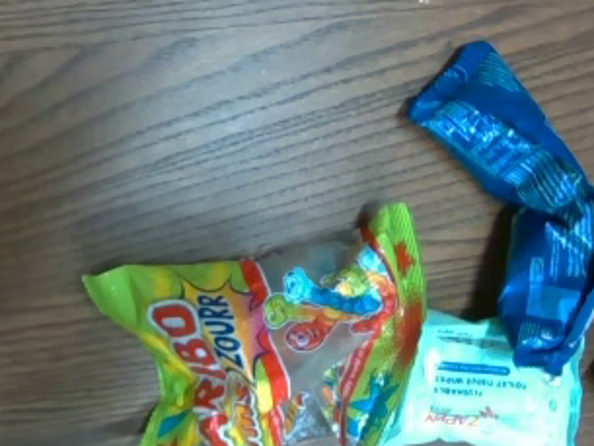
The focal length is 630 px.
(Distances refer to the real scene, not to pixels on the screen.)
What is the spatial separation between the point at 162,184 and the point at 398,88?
13.7 centimetres

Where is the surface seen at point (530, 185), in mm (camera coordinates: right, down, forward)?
(121, -19, 335)

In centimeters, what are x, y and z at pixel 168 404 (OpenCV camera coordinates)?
(-6.7, 9.4, 32.4)

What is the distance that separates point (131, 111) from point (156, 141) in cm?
1.9

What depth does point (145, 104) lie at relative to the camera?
31.7 centimetres

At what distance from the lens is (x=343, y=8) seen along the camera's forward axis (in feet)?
1.11

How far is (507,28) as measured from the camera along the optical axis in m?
0.36

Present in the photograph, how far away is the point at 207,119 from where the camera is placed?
325mm

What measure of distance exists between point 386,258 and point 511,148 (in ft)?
0.28

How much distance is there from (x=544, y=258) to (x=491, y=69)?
103 mm

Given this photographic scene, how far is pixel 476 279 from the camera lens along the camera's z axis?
0.37m

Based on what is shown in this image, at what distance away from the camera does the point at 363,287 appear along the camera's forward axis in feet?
1.05

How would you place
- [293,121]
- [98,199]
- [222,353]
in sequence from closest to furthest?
1. [222,353]
2. [98,199]
3. [293,121]

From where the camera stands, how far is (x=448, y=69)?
1.136 feet

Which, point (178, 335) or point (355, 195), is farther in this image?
point (355, 195)

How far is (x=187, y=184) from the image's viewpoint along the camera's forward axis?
0.33 meters

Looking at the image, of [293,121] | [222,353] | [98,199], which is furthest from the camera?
[293,121]

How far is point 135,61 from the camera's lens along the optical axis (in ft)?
1.03

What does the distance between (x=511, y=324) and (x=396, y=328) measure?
6.4 centimetres

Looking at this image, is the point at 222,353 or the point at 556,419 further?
the point at 556,419

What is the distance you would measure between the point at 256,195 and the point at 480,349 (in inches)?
5.69

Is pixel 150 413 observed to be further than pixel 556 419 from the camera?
No

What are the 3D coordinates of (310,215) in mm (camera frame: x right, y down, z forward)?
(7, -4, 344)
